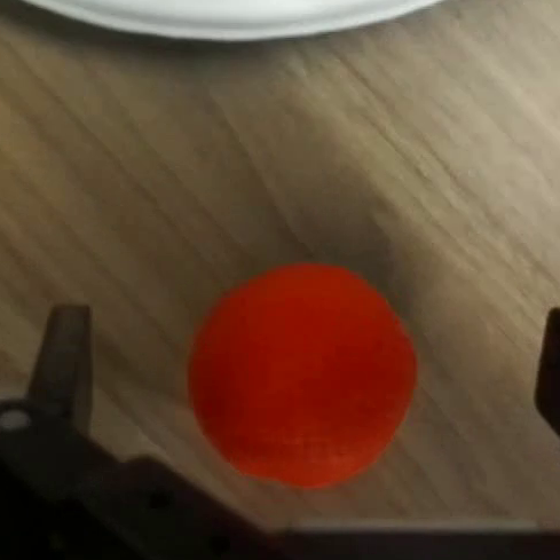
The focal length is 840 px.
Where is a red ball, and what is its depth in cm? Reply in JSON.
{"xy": [301, 368], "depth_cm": 15.2}
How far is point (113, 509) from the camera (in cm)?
8.9
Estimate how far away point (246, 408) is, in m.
0.15
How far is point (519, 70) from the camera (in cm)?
17.8
